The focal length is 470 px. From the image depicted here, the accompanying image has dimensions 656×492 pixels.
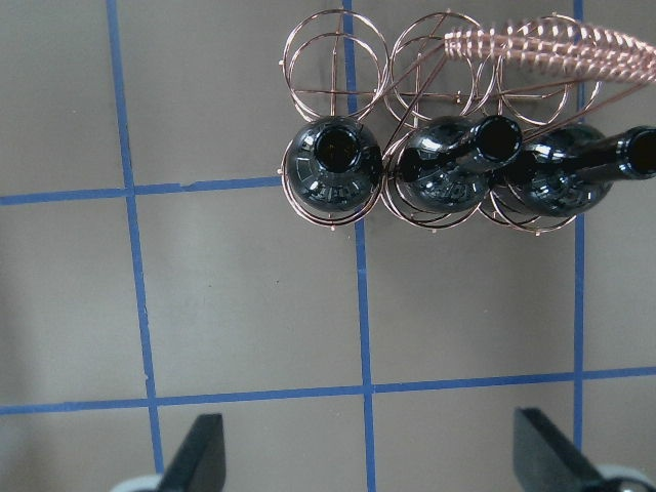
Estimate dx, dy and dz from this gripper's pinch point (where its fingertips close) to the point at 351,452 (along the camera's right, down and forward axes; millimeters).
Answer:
(9, 183, 389)

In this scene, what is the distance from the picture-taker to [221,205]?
1.680 feet

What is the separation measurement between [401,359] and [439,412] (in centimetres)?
7.8

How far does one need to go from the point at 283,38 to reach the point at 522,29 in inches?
14.14

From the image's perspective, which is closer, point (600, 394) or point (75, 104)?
point (75, 104)

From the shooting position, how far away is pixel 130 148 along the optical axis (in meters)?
0.50

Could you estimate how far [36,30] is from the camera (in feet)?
1.60

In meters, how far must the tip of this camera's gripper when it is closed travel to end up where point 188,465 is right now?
0.07

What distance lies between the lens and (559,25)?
0.18m

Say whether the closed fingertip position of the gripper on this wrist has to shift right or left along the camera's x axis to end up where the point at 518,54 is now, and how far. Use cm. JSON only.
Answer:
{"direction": "right", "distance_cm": 6.0}

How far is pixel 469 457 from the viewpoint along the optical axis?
550 millimetres

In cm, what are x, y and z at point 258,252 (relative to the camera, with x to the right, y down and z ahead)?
(-8.2, 1.1, 51.9)

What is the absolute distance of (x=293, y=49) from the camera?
0.49 m

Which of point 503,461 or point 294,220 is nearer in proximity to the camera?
point 294,220

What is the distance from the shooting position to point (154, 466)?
0.55 metres

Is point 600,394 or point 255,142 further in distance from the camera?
point 600,394

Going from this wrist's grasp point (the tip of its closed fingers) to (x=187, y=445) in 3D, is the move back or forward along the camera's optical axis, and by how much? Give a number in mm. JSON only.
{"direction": "back", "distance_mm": 36}

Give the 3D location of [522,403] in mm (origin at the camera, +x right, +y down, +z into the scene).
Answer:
(215, 184, 542)

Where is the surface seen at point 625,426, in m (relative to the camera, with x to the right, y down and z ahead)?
(0.338, 0.213, 0.545)

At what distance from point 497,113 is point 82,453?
0.60 metres

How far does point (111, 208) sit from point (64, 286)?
4.08 inches

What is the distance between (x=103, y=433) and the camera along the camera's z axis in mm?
545

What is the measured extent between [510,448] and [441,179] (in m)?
0.38

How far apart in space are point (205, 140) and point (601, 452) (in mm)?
572

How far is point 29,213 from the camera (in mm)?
513
